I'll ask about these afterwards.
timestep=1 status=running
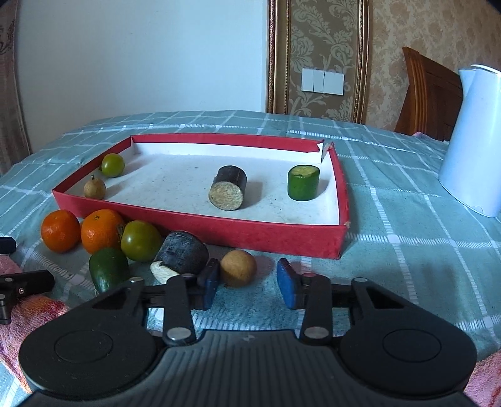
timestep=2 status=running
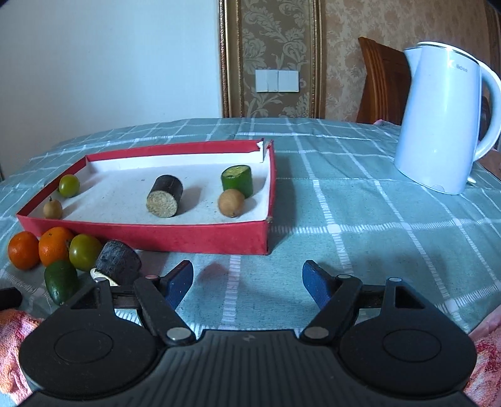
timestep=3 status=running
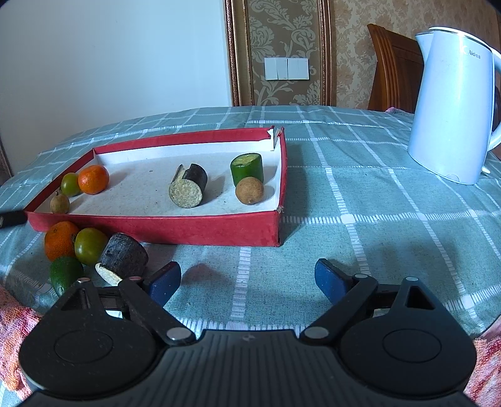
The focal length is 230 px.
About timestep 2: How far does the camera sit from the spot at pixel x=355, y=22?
The depth is 732 millimetres.
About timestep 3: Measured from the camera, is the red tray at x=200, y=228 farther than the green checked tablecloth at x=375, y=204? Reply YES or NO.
NO.
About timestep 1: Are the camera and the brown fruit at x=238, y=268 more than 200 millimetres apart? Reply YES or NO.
NO.
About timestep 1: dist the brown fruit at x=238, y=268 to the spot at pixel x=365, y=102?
Somewhere around 986 millimetres.
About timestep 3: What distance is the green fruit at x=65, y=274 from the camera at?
Approximately 133 millimetres.
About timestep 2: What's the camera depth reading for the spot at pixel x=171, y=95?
The camera is 813 millimetres from the spot at pixel x=171, y=95.
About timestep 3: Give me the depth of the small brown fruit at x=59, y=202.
Around 222 millimetres.
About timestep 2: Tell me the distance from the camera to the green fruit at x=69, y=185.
264 millimetres, roughly.
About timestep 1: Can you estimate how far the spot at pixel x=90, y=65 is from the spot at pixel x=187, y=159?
Roughly 875 millimetres in a straight line.
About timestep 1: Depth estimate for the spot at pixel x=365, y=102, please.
I'd estimate 830 millimetres.
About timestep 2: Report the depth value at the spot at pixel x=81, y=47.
It's roughly 590 millimetres from the lens.
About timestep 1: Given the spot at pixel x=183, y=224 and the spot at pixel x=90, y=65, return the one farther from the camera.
The spot at pixel x=90, y=65 is the more distant one.
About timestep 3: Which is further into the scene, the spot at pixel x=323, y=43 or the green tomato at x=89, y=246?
The farther one is the spot at pixel x=323, y=43.
